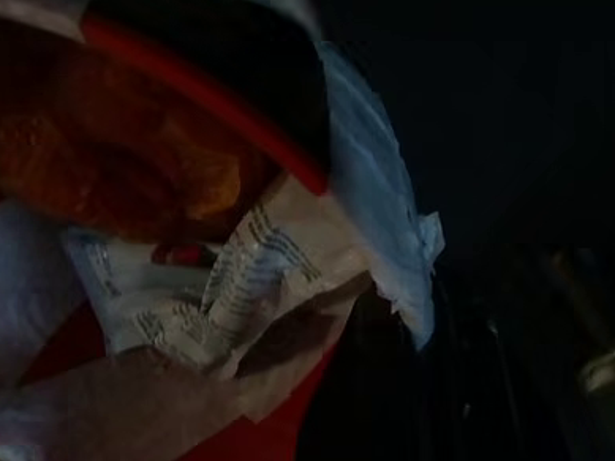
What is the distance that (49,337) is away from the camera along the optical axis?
0.15 m

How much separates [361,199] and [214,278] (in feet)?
0.21

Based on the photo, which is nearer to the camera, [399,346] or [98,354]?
[399,346]

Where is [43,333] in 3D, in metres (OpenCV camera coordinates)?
(-0.059, 0.023, 0.152)

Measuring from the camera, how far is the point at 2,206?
0.15 m

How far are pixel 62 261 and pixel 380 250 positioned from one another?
10.4 centimetres

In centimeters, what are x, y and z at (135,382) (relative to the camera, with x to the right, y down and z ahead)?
(-3.8, 3.4, 15.0)

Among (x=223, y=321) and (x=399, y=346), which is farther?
(x=223, y=321)

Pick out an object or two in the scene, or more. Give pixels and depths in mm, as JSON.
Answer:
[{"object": "red-and-white packet", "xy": [130, 258], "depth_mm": 141}]

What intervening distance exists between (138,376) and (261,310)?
40 millimetres

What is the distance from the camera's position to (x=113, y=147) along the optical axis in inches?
5.20

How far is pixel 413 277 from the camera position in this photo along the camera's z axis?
0.07 metres

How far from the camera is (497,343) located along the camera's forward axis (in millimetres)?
78

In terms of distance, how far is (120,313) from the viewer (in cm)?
14.7

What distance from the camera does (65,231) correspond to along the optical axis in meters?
0.14

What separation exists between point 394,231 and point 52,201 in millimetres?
81

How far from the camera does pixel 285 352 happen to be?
14.6 centimetres
